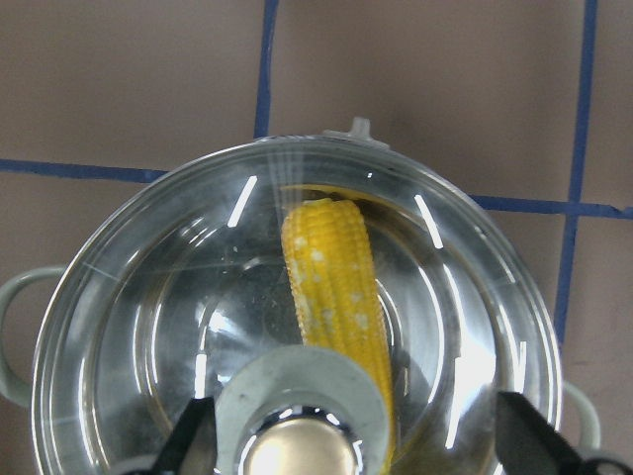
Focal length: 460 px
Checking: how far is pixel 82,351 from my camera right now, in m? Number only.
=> 0.217
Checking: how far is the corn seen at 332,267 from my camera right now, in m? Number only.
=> 0.245
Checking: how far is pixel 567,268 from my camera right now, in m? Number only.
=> 0.350
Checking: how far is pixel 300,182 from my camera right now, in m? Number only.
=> 0.220
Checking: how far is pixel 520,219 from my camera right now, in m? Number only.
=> 0.347
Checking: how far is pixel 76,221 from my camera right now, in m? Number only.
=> 0.334
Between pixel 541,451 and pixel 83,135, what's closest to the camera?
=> pixel 541,451
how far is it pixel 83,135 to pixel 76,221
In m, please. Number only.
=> 0.063
